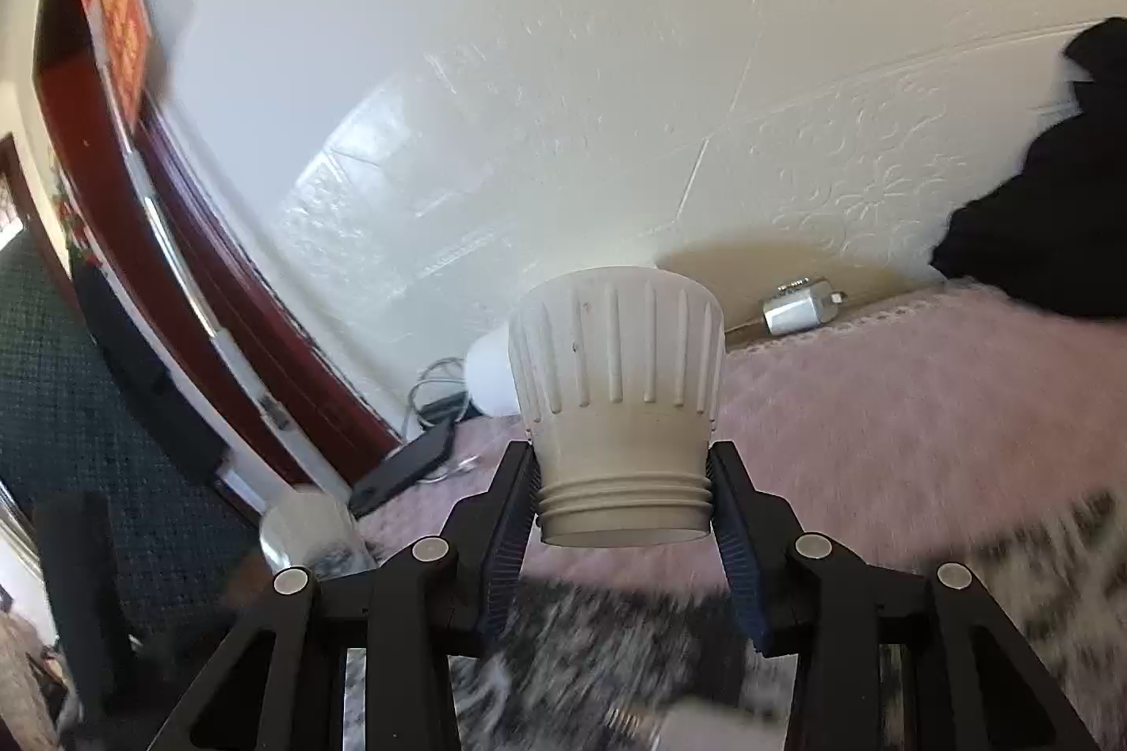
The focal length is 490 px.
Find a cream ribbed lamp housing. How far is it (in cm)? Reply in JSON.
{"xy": [617, 390], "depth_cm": 10.8}
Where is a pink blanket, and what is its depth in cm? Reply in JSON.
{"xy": [911, 413], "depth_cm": 20.2}
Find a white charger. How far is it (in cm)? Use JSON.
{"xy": [796, 306], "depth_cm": 32.7}
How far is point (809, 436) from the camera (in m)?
0.23
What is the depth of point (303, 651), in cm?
4.8
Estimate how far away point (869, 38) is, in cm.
23.4
